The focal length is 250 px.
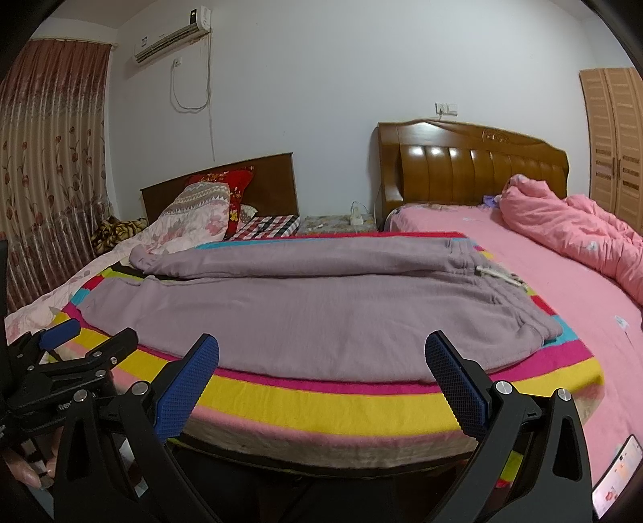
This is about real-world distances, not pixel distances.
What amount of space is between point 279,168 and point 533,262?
1603mm

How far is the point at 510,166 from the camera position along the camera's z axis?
1308 mm

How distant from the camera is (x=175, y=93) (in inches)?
56.79

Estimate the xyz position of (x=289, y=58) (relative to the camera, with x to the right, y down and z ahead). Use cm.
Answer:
(-24.1, -150.7, 131.8)

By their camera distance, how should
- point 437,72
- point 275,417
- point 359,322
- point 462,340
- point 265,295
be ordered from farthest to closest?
point 437,72
point 265,295
point 359,322
point 462,340
point 275,417

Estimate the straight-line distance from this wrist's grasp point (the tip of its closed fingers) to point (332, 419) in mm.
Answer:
94

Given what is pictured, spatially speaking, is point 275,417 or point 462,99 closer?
point 275,417

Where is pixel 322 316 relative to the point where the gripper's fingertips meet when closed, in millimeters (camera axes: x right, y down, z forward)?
(-2, 24, 169)

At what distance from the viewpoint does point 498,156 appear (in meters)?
1.318

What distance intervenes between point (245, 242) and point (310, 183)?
1.141 metres

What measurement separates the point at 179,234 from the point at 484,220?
1713 millimetres

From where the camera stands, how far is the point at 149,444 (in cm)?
4.0

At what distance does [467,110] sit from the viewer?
1331 mm

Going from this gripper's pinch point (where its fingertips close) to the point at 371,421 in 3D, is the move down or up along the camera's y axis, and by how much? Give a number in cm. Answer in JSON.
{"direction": "down", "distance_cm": 8.4}

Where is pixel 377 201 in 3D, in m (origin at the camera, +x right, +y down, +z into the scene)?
(0.382, -0.460, 1.696)

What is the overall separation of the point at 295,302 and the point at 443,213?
46.54 inches

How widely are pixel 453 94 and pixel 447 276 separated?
1751 mm

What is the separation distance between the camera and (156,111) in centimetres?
150.4

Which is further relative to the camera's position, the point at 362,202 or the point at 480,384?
the point at 362,202

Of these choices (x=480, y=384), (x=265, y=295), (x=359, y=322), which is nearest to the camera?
(x=480, y=384)

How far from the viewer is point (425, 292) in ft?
1.052

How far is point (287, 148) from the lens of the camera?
1.614 m

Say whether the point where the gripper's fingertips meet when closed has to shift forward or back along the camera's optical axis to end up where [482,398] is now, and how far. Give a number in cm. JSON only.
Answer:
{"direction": "back", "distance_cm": 6.9}

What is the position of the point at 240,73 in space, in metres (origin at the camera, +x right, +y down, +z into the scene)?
(-0.629, -1.461, 1.379)

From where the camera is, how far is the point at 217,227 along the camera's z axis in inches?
49.37

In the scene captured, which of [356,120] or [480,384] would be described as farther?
[356,120]

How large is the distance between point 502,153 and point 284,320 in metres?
1.894
